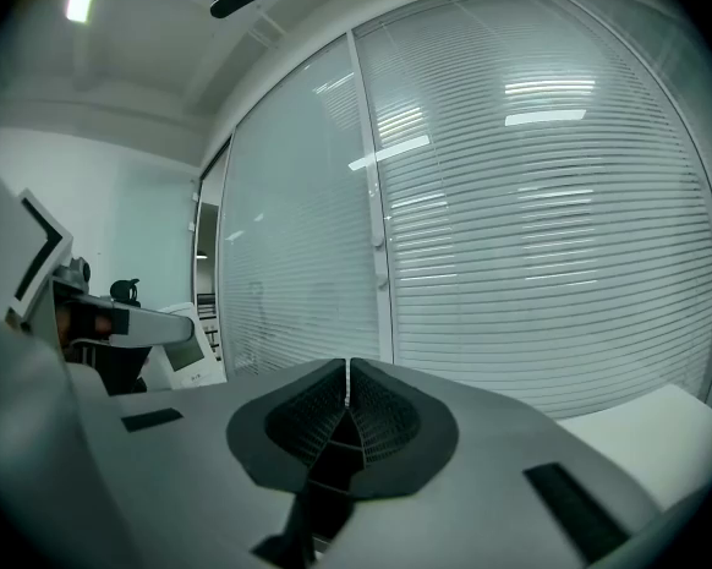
(1) The surface at x=277, y=174 — depth?
Solution: Around 69.6 cm
(2) How far from the surface at x=323, y=136 is the surface at x=503, y=271?
Solution: Around 71.3 cm
(3) Compare the depth of the surface at x=412, y=126 and the surface at x=503, y=271. Which is farther?
Solution: The surface at x=412, y=126
(4) Between the surface at x=341, y=198 and the surface at x=412, y=126, how far is it?
Solution: Around 30.0 cm
(5) distance from camera to the surface at x=351, y=168?
Solution: Around 50.7 cm
(6) How far does the camera sit from the surface at x=323, y=136?
Solution: Around 55.7 cm
(7) How far back from the lens is the surface at x=341, y=198?
Solution: Around 53.0 cm
